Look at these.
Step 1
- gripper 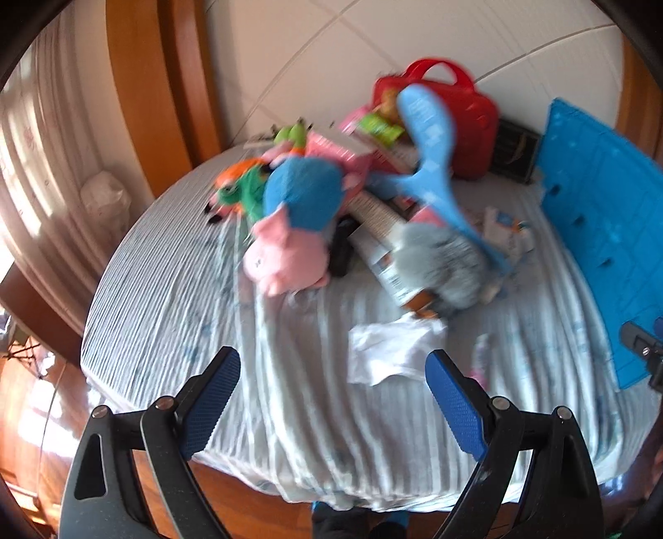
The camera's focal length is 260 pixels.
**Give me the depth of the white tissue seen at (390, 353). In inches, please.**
10.4 inches

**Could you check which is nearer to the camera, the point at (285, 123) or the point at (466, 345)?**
the point at (466, 345)

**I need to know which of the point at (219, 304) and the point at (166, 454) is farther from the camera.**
the point at (219, 304)

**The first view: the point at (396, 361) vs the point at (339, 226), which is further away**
the point at (339, 226)

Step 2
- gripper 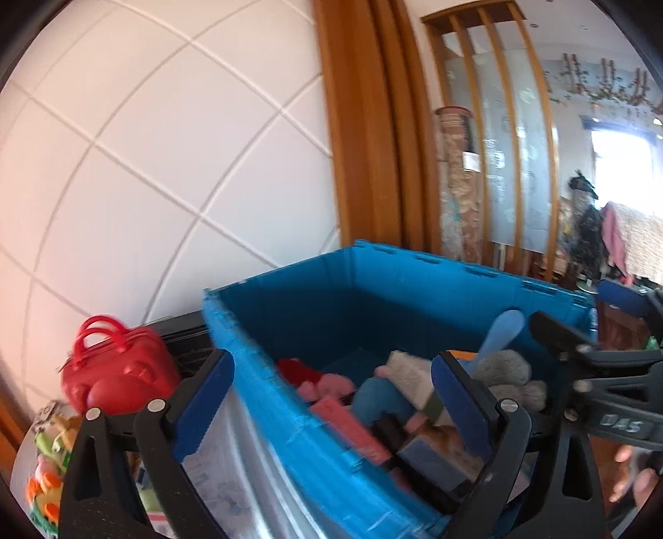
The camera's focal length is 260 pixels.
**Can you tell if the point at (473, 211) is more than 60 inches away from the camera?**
nope

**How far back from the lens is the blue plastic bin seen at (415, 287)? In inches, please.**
20.4 inches

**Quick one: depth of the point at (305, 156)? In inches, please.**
31.1 inches

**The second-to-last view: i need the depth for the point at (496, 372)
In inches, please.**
9.8 inches

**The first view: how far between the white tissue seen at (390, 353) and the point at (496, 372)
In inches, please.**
5.9 inches

